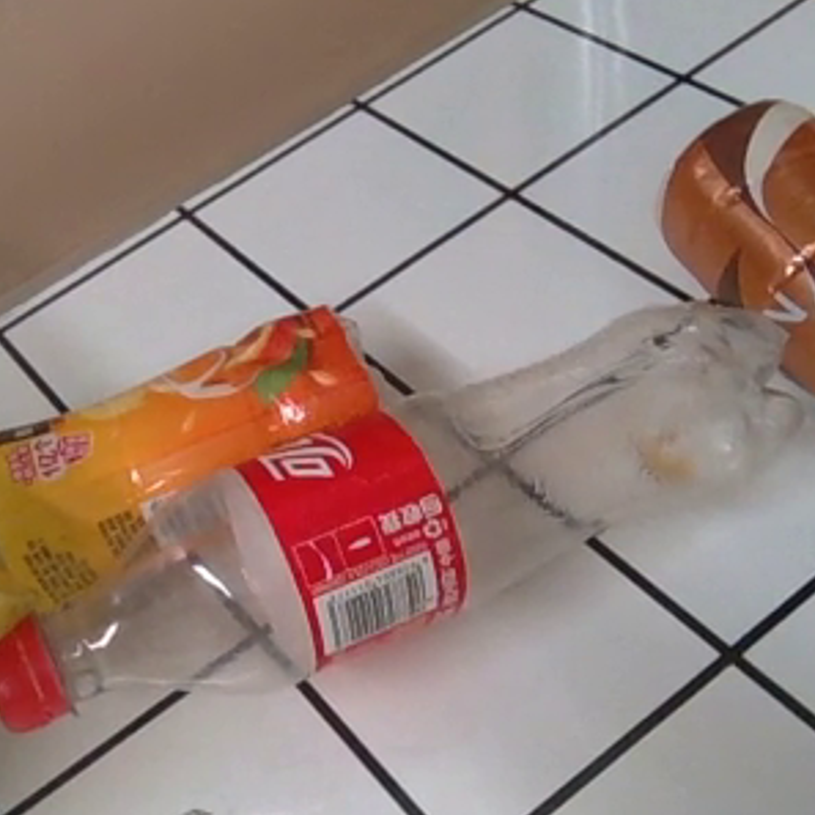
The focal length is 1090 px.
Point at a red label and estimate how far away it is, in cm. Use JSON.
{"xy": [352, 498], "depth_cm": 27.7}
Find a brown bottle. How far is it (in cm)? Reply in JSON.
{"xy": [786, 223], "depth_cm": 33.1}
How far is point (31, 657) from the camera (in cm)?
27.8
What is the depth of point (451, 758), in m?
0.312
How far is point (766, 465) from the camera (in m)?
0.346
